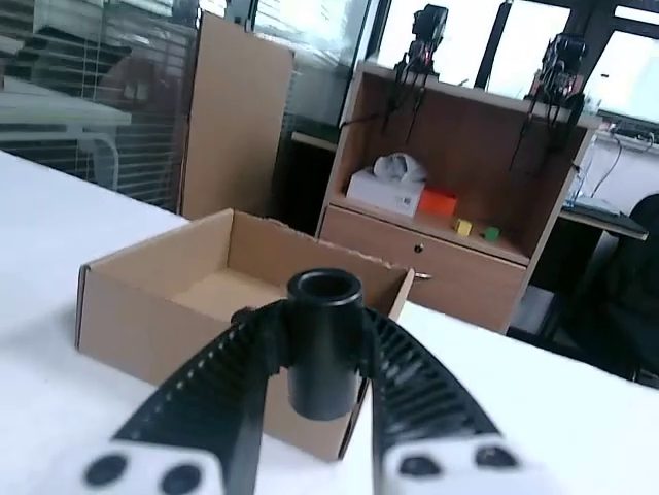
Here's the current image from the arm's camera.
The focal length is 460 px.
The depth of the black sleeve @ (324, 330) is 12cm.
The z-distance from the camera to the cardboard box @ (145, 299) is 22cm.
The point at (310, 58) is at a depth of 174cm.
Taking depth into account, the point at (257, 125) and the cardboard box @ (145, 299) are 122cm apart.
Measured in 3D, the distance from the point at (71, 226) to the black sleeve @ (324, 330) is 35cm.
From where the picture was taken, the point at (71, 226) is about 38cm away.
